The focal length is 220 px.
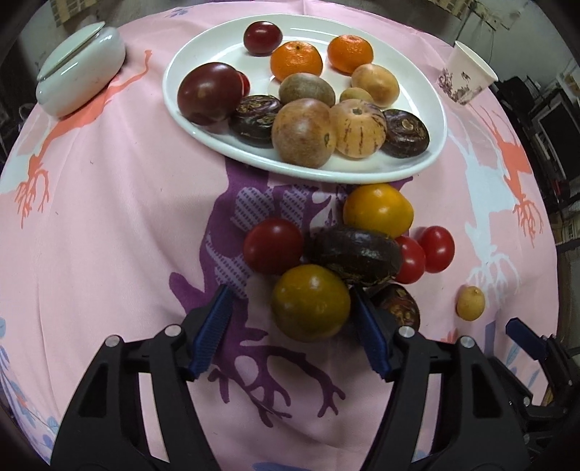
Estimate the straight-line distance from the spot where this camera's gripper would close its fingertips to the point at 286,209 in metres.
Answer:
0.05

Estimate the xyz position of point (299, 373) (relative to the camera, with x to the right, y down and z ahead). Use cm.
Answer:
(0.6, 8.4, 11.1)

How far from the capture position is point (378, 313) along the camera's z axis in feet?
0.28

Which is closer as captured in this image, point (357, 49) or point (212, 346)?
point (212, 346)

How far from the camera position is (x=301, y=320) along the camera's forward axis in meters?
0.09

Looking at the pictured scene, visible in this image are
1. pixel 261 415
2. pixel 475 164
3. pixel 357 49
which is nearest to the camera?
pixel 261 415

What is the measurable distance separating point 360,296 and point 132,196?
15.4 centimetres

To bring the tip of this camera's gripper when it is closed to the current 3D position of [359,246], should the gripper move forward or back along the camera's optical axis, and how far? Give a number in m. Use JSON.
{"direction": "back", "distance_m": 0.035}

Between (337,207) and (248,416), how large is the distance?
0.15m

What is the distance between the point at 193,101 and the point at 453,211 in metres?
0.21

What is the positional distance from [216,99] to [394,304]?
152mm

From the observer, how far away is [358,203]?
117 millimetres

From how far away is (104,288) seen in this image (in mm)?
107

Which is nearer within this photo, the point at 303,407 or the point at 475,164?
the point at 303,407

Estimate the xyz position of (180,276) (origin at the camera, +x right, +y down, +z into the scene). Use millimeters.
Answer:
(-64, 27, 116)

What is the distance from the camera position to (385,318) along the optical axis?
3.24 inches

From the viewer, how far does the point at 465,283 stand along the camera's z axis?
0.14m

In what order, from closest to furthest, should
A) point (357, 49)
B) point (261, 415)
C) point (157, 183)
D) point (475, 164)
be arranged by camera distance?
point (261, 415)
point (157, 183)
point (357, 49)
point (475, 164)

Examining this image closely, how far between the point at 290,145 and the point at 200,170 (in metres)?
0.07

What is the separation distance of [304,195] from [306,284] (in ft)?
0.22

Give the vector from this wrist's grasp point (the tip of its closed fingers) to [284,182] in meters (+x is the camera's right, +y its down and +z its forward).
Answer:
(-0.003, -0.066, 0.012)

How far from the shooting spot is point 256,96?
13.3 centimetres

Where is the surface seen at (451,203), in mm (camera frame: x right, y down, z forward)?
(143, -24, 158)

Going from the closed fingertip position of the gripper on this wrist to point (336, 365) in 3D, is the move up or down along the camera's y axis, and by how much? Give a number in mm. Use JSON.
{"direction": "down", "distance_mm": 47}

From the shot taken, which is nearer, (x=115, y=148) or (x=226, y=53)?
(x=115, y=148)

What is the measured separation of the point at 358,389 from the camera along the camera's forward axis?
0.11 metres

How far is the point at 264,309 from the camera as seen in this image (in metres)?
0.12
